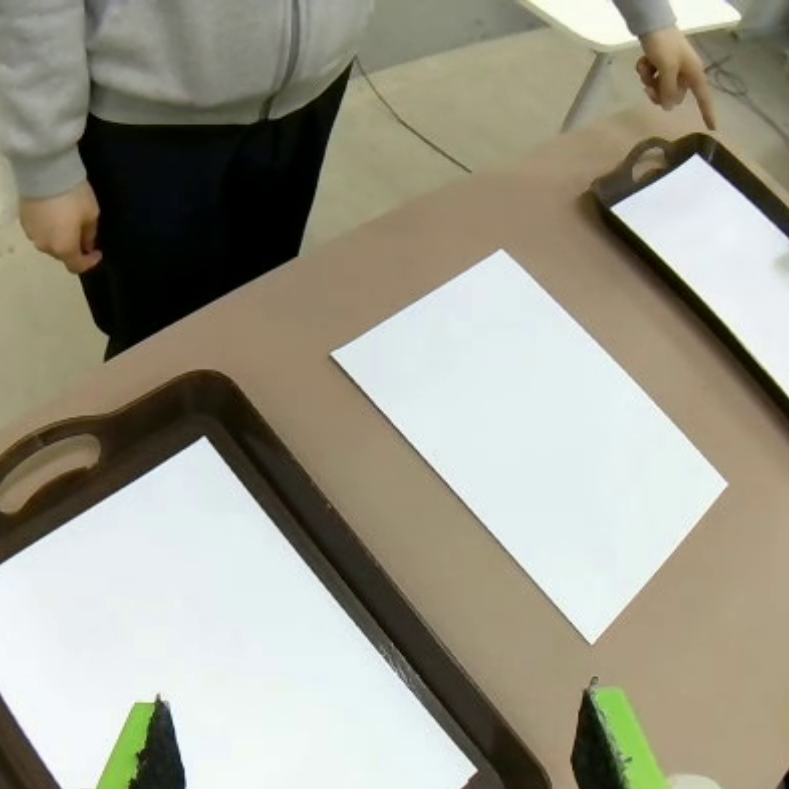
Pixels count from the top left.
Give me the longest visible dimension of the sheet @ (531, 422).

0.292 metres.

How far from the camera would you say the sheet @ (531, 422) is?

0.569 metres.

